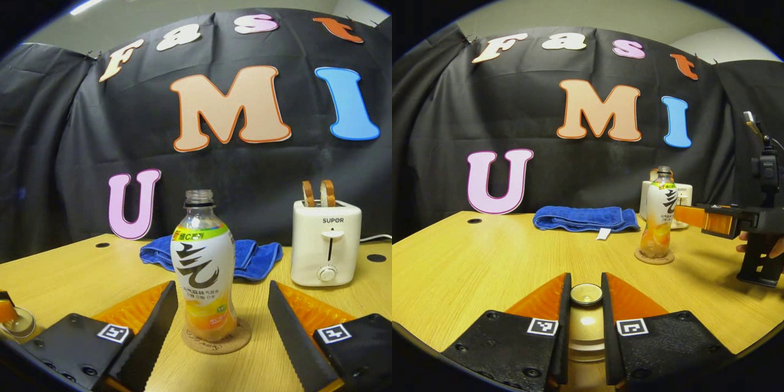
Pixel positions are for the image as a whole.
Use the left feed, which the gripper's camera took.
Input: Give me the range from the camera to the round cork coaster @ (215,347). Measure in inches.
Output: About 6.8 in.
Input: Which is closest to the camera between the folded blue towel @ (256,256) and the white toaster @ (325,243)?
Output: The white toaster.
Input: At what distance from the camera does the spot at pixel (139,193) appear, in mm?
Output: About 714 mm.
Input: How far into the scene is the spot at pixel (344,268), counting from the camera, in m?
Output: About 0.236 m.
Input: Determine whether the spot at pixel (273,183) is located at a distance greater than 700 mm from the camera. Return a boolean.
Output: False
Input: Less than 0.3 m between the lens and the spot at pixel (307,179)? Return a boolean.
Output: False
